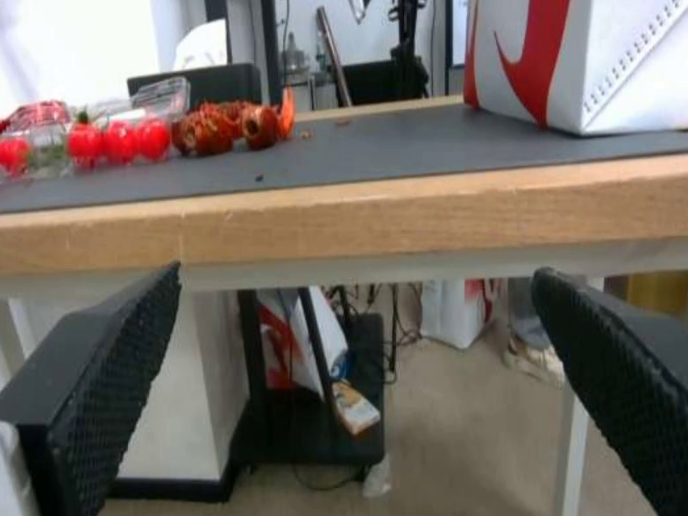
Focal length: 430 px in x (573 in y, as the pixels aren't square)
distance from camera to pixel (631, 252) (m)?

about 0.201 m

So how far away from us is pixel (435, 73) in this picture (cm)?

about 245.6 cm

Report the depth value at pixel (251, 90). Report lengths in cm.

about 76.6 cm

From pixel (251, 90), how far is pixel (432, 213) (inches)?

about 25.3 in

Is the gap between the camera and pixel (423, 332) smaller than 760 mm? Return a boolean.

false

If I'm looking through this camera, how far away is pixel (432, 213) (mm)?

about 197 mm

